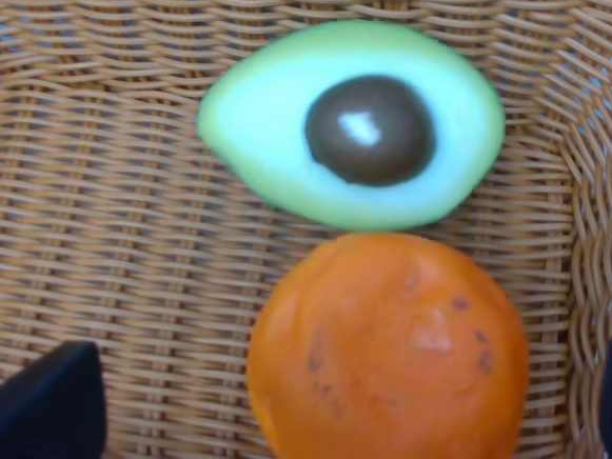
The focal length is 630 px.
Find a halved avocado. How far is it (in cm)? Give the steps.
Location: (353, 123)
Edges: (274, 42), (449, 211)
Span in pixels = sqrt((449 - 274)^2 + (211 - 42)^2) = 243 px
True span ≈ 7.5 cm
Depth = focal length * true span / span in pixels = 630 * 7.5 / 243 = 19.4 cm
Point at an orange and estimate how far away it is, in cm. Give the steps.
Location: (390, 348)
Edges: (250, 345), (527, 345)
Span in pixels = 527 - 250 = 277 px
True span ≈ 7.1 cm
Depth = focal length * true span / span in pixels = 630 * 7.1 / 277 = 16.1 cm
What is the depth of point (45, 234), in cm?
22.7
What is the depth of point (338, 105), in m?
0.179
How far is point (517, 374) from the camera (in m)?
0.156
